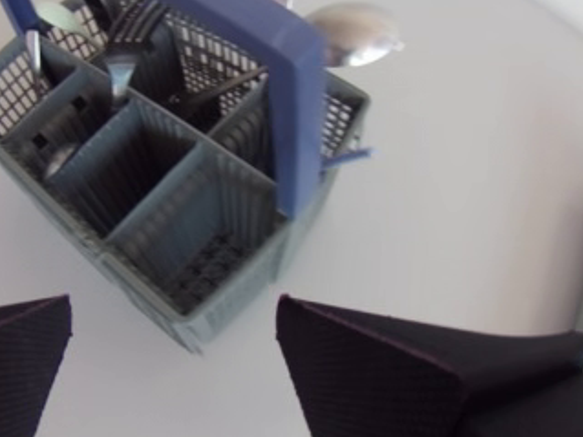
Query: How far back from the lens is point (359,295)? Roughly is fine.
Result: about 0.29 m
Query: How far apart, point to point, are the basket seen at (161,149) and point (357,306)? Roughly is fine.
Result: about 0.17 m
Query: Which is the more distant of point (220,216) and the basket seen at (161,149)?
Result: point (220,216)
Query: Estimate the distance between the camera and point (435,231). Roughly is fine.
Result: about 0.32 m
Query: Estimate the true distance between point (525,249) and point (435,231). Roughly is fine.
Result: about 0.09 m
